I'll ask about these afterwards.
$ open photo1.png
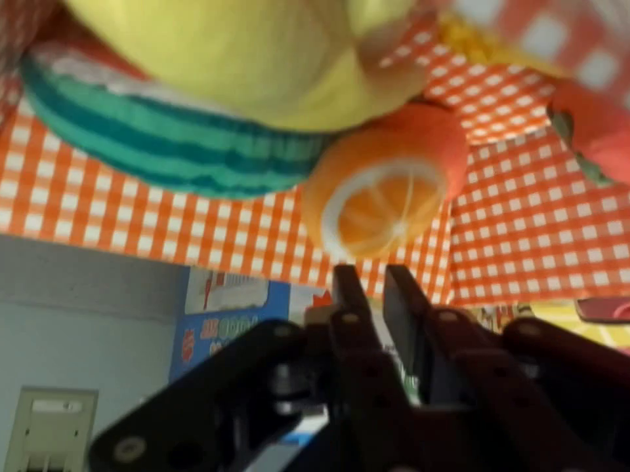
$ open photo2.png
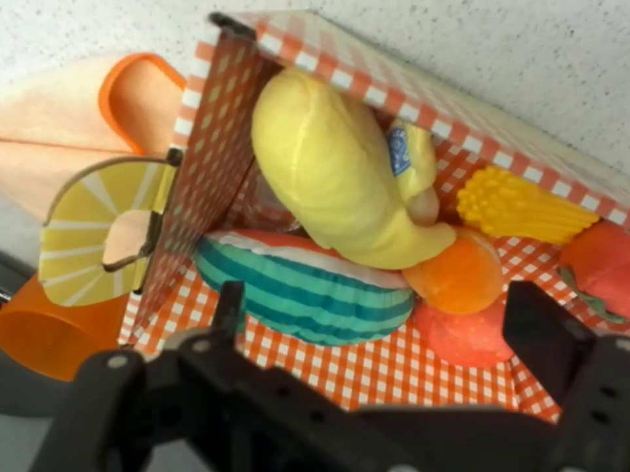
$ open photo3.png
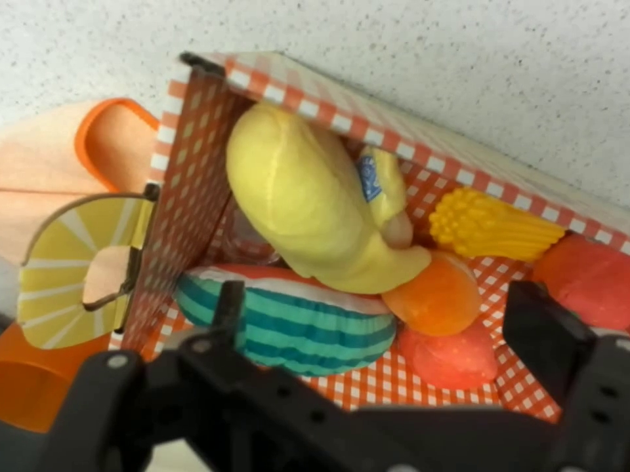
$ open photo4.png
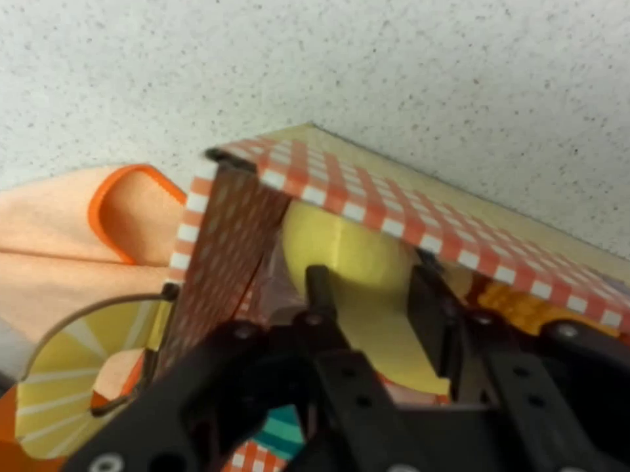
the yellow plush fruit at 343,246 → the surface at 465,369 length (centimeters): 6
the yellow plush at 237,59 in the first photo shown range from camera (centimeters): 9
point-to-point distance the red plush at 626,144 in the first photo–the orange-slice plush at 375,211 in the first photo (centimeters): 8
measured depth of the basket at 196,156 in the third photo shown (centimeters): 18
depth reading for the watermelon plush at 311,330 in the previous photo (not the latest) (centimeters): 25
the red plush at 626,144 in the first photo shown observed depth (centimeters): 17
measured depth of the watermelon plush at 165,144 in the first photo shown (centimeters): 16
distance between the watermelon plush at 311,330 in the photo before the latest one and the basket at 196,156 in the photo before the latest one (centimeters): 11
